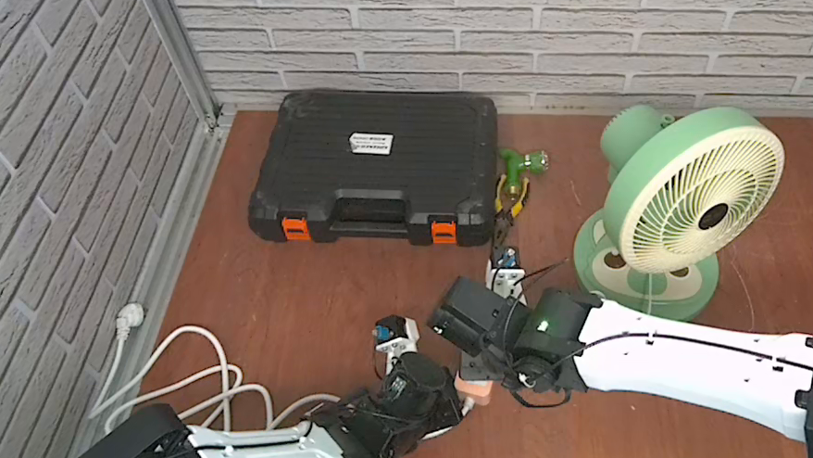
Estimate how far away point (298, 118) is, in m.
1.12
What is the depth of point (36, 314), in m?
0.81
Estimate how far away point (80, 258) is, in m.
0.89
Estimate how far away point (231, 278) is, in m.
1.01
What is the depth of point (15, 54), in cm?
76.1
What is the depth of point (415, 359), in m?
0.72
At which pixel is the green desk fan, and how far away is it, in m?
(680, 196), 0.769 m
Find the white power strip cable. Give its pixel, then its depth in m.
(128, 318), 0.987 m
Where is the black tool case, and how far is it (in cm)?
(389, 166), 105.9 cm
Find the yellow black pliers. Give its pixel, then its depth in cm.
(505, 215), 107.1 cm
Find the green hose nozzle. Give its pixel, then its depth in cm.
(535, 163), 111.7 cm
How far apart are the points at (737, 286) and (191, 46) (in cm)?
97.4
